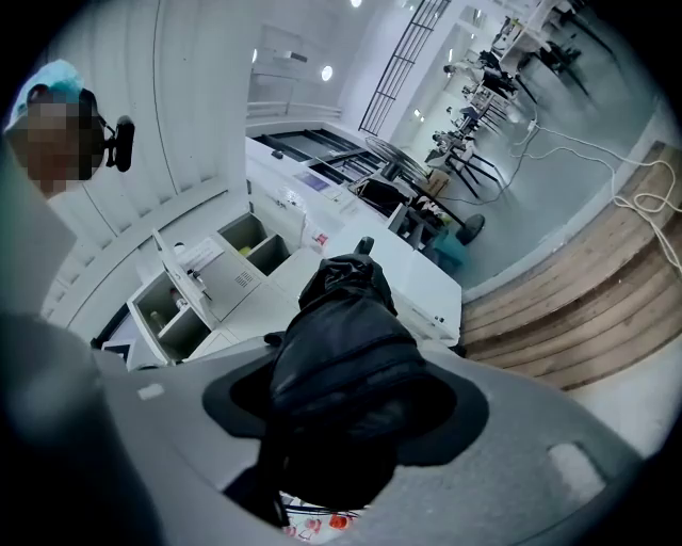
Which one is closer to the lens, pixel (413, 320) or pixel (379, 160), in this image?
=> pixel (413, 320)
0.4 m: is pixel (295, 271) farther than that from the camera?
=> yes
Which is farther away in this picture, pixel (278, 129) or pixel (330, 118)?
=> pixel (330, 118)
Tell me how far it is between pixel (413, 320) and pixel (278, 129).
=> ~5.07 m
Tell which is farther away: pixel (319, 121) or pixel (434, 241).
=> pixel (319, 121)
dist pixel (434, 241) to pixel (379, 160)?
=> ~4.23 m
